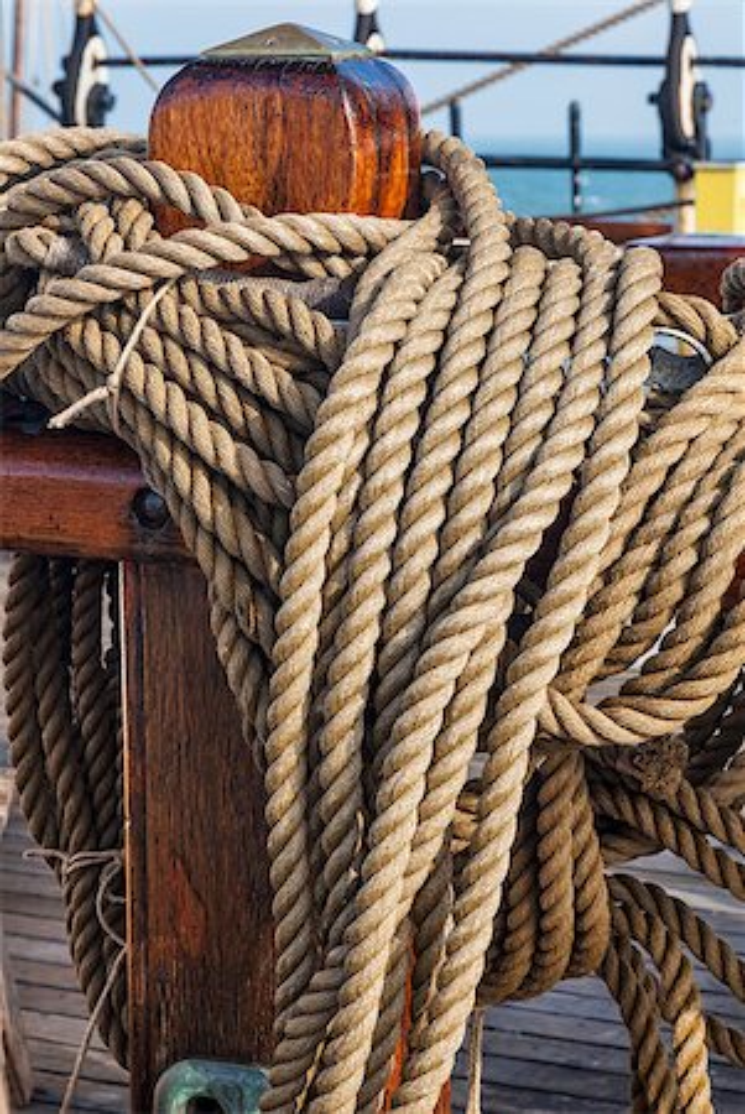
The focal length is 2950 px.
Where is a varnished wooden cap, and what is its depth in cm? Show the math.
Location: (293, 125)
Opposite edges: (157, 105), (419, 144)
Apparent size = √((419 − 157)² + (144 − 105)²) = 265 px
Physical size ≈ 18.0 cm
Depth = focal length × physical size / apparent size = 2950 × 18.0 / 265 = 200.4 cm
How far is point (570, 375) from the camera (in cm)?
190.3
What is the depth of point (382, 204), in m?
2.04
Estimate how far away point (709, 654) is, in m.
1.93
